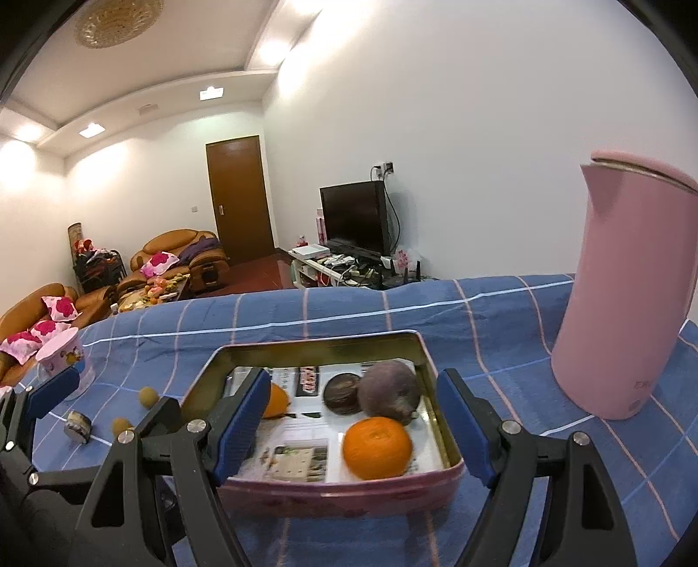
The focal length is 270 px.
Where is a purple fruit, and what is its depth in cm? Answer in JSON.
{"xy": [388, 388], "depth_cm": 17.8}
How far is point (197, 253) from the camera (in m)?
2.991
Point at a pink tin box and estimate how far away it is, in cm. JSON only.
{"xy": [296, 473], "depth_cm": 16.1}
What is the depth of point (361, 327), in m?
0.279
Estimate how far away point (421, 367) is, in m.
0.242
